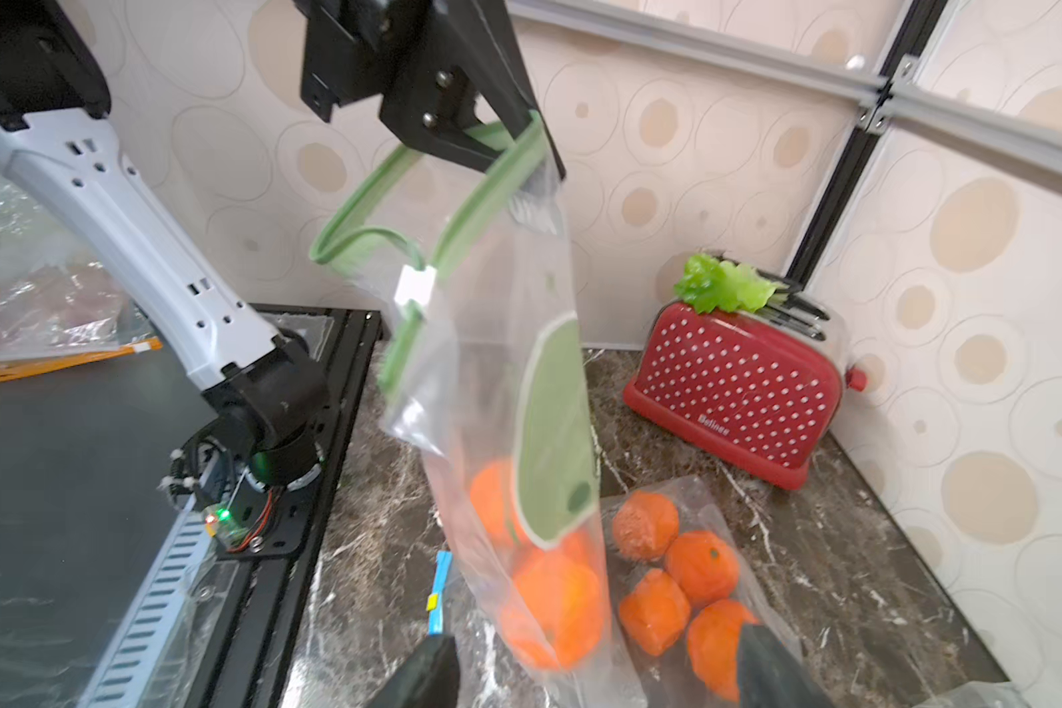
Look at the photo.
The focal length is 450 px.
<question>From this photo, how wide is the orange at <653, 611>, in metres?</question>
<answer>Best guess: 0.061m.</answer>
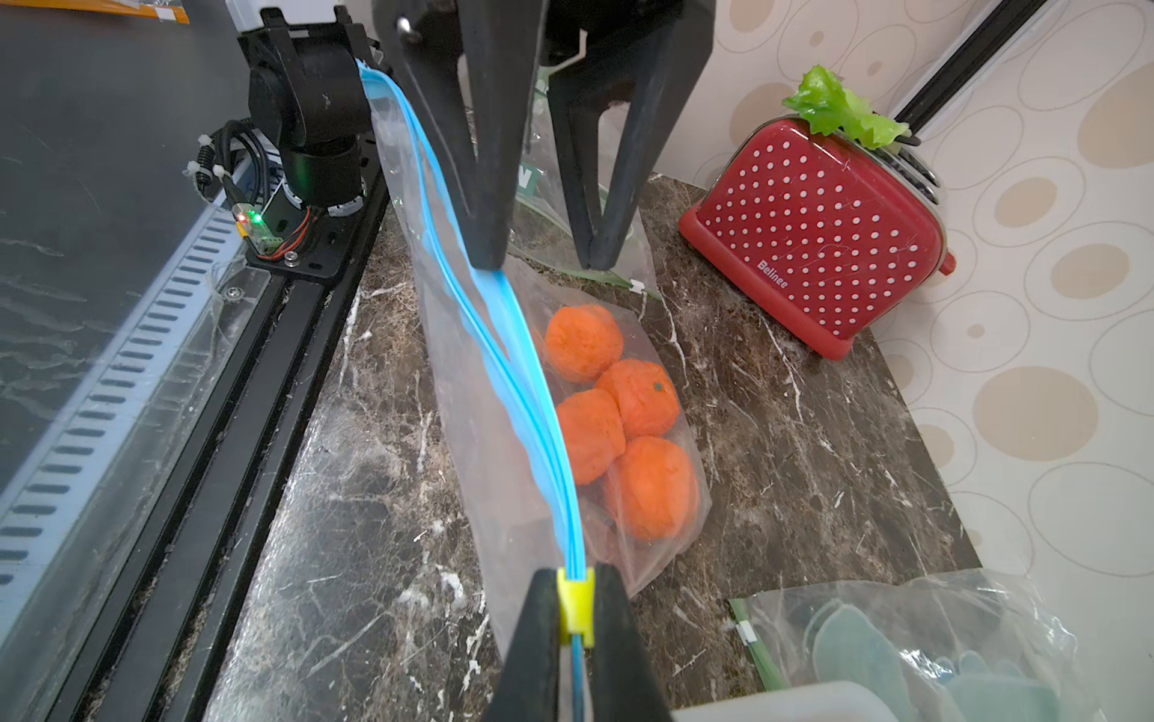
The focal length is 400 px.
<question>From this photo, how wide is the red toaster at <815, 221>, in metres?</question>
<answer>Best guess: 0.239m.</answer>
